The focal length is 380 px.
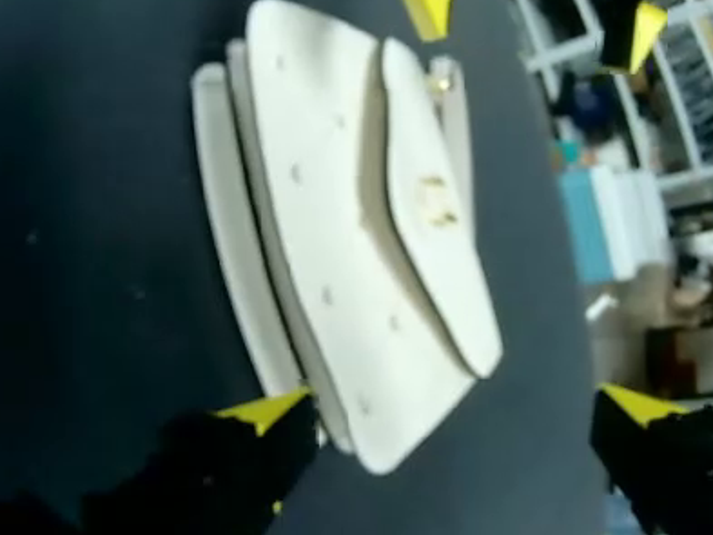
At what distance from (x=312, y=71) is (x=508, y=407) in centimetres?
30.7

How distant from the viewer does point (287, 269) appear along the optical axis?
0.138m

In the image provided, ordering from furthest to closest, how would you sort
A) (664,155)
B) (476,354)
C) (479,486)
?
(664,155) > (479,486) > (476,354)

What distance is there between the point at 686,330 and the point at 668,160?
250.8 centimetres

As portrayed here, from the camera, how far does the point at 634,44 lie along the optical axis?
0.378 feet

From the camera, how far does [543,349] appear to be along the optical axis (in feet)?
1.220

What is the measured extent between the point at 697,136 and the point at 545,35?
1.607 m

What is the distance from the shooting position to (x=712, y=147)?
1602mm

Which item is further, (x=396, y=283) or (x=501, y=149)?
(x=501, y=149)

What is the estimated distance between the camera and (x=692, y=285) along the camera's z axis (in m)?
3.168

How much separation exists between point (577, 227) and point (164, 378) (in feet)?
5.852

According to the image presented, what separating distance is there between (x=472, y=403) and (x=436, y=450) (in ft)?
0.178

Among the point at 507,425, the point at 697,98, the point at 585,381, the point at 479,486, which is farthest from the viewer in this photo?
the point at 697,98

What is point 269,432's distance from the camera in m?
0.083

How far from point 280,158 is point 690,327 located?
4876 millimetres

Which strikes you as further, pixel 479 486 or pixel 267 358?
pixel 479 486

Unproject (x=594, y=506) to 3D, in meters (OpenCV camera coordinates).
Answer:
(0.340, 0.388, 0.432)

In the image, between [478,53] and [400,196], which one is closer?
[400,196]

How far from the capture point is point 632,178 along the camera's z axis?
1346mm

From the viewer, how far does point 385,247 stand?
167mm

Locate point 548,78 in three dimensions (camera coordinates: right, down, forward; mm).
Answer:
(1443, -1505, 2491)

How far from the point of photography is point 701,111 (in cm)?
160.8

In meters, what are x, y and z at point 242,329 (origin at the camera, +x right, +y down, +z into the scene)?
(-0.055, 0.029, 0.177)
